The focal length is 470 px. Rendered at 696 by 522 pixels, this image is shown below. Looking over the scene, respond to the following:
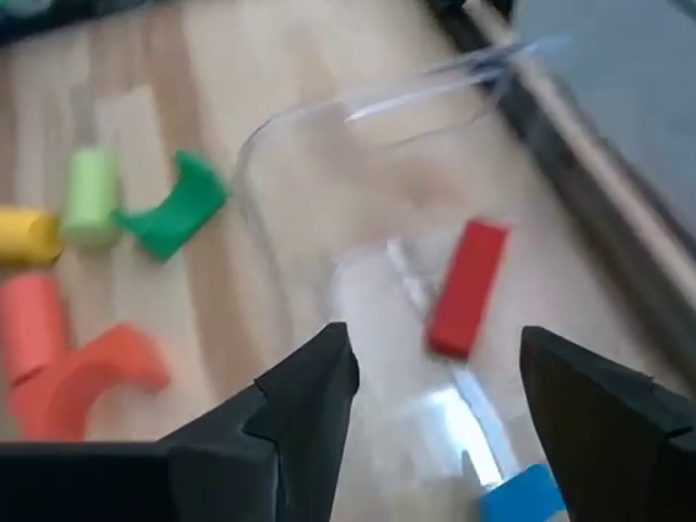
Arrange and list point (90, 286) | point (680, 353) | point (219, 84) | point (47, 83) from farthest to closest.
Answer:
point (47, 83), point (219, 84), point (90, 286), point (680, 353)

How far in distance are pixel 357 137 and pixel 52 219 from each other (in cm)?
19.5

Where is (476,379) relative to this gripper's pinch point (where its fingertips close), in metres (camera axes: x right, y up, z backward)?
(0.044, -0.041, -0.129)

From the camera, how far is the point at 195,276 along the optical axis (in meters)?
0.293

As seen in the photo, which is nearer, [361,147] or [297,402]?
[297,402]

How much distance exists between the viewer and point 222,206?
0.314 metres

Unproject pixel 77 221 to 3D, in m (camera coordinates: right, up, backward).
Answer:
(-0.155, 0.023, -0.288)

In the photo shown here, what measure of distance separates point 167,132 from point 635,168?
31.8 cm

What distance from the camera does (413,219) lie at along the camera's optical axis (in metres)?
0.287

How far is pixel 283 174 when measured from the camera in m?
0.319

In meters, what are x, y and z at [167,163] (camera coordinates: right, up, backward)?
(-0.123, 0.067, -0.339)

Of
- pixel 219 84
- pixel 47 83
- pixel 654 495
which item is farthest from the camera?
pixel 47 83

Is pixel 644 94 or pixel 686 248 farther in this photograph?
pixel 644 94

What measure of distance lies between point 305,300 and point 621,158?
21.4 centimetres

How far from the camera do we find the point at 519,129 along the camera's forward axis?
0.306 m

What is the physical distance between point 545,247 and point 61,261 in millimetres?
297

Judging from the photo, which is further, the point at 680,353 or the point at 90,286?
the point at 90,286

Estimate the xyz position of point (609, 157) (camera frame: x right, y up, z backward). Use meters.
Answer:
(0.161, 0.064, -0.276)

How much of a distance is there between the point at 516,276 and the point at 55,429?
0.245 m

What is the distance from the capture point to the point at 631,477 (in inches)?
2.39

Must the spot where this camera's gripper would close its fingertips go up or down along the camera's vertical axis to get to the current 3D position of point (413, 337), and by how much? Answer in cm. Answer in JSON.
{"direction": "down", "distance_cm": 2.1}

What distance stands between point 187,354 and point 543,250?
20.8 centimetres

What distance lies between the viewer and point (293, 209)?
305mm

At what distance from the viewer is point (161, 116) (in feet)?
1.187

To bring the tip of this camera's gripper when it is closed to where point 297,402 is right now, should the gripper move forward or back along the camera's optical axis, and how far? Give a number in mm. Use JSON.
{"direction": "back", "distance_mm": 38}

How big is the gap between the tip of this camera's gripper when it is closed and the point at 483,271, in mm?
150

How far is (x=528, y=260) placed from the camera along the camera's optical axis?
0.859 ft
